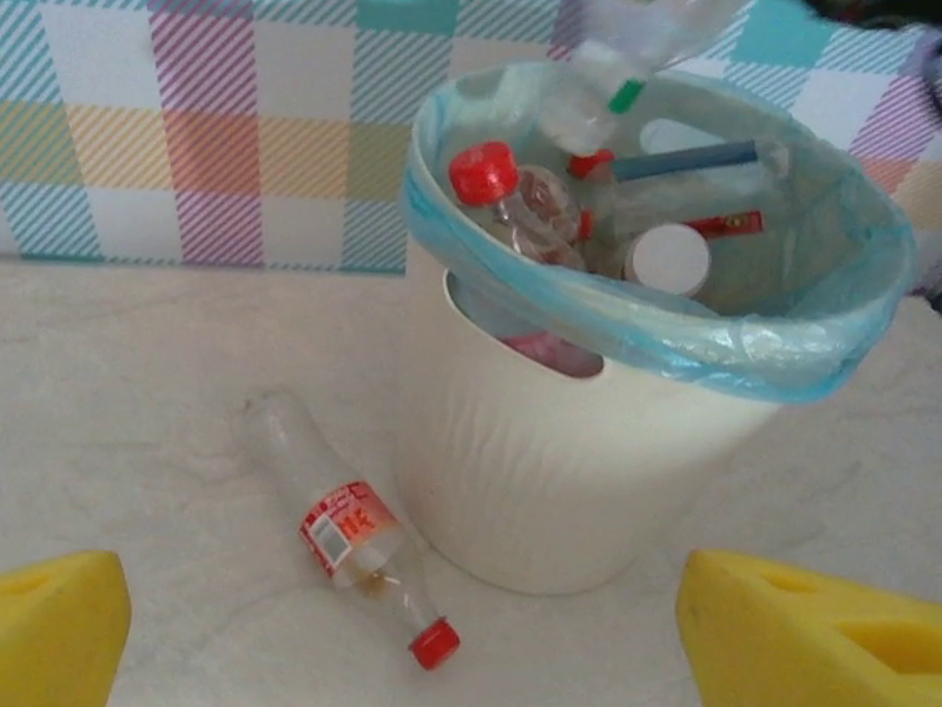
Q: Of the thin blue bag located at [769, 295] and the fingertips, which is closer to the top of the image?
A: The thin blue bag located at [769, 295]
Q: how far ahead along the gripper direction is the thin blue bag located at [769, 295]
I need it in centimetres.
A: 31.1 centimetres
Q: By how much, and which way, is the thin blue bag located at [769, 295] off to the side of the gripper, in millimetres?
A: Right by 233 millimetres
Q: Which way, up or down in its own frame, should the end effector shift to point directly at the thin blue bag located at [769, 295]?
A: Down
